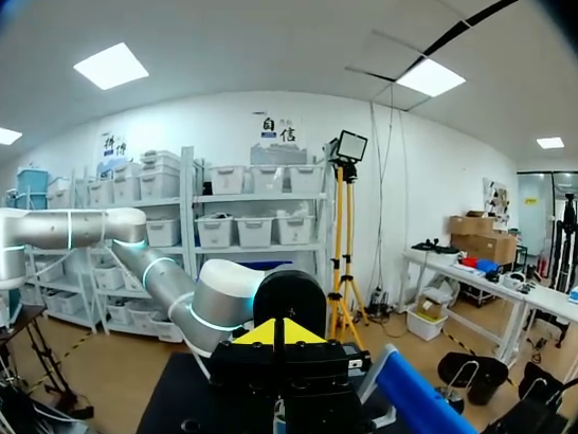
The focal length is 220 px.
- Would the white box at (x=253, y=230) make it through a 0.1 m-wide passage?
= no
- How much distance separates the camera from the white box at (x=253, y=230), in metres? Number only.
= 1.70
